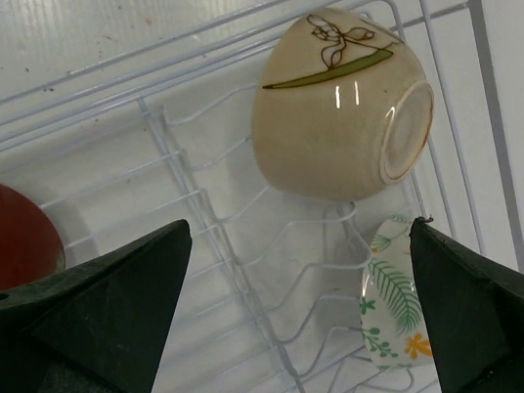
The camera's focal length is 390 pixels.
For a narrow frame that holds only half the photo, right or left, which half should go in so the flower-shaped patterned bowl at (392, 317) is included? Right
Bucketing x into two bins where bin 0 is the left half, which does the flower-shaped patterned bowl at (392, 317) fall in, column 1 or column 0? Column 1
